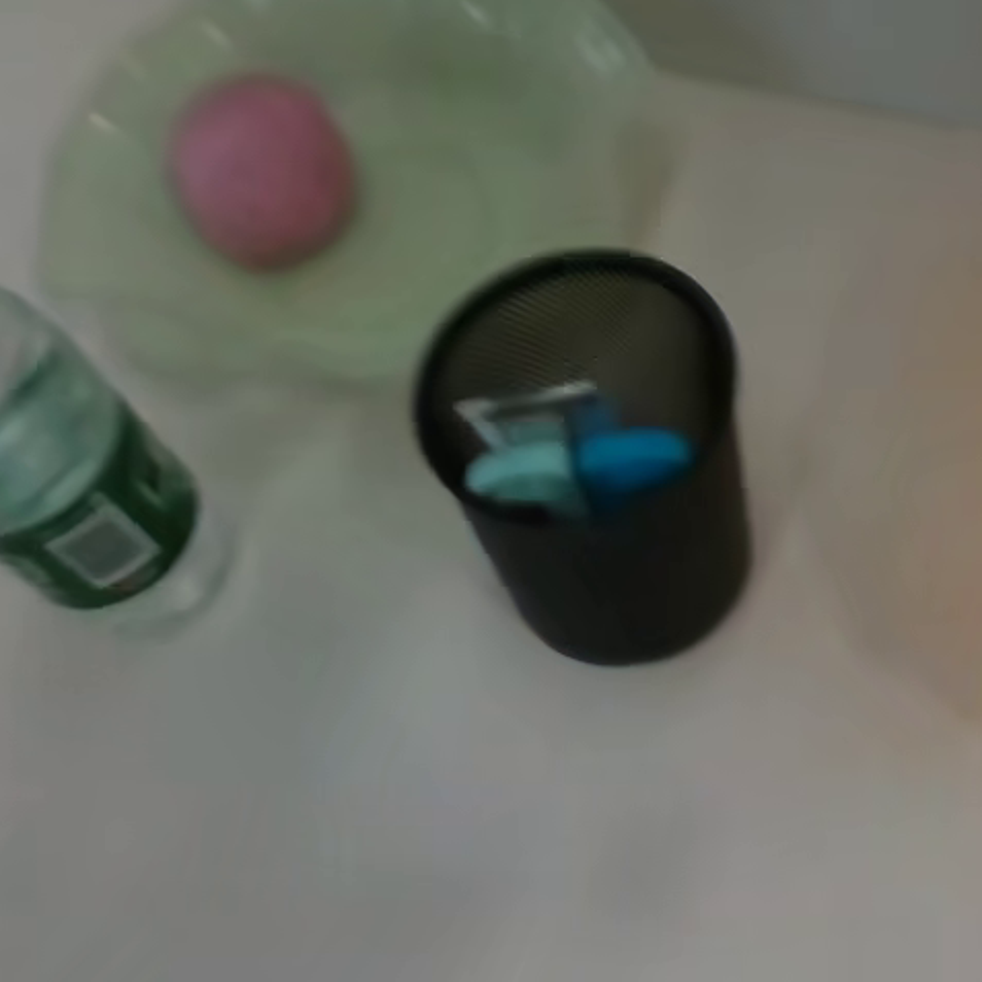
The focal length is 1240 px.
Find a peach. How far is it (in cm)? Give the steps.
Location: (260, 167)
Opposite edges: (189, 215), (335, 127)
Apparent size = √((335 - 189)² + (215 - 127)²) = 170 px
Actual size ≈ 6.2 cm
Depth = focal length · actual size / apparent size = 1240 · 6.2 / 170 = 45.2 cm
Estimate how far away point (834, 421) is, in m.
0.408
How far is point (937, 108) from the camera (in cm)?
45.5
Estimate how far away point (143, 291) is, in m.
0.445
